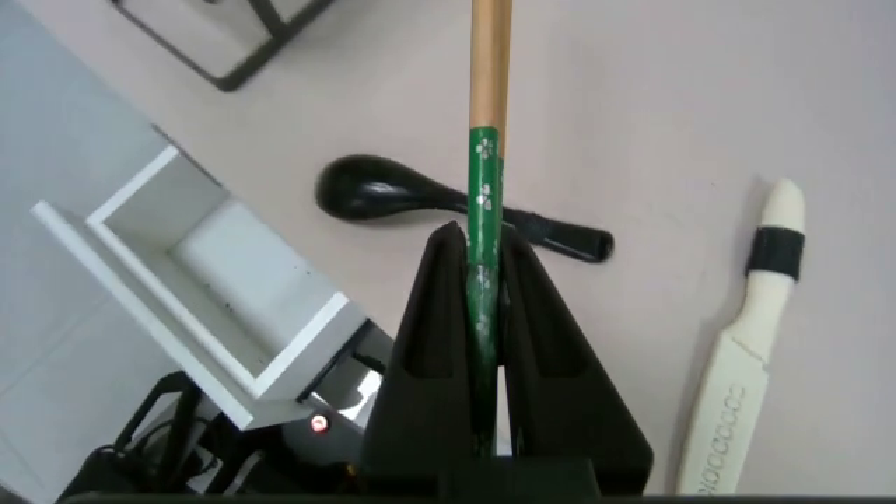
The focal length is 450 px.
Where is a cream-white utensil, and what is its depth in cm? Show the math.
Location: (739, 366)
Opposite edges: (719, 333), (772, 348)
Size in pixels = √((772 - 719)² + (348 - 333)²) = 55 px
Physical size ≈ 2.6 cm
Distance from the camera = focal length × physical size / size in pixels = 450 × 2.6 / 55 = 21.3 cm
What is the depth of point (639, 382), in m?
0.225
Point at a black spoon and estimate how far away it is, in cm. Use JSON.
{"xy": [406, 196], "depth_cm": 23.0}
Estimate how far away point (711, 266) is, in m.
0.242
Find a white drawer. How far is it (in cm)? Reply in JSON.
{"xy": [210, 280], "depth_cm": 66.9}
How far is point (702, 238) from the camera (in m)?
0.247
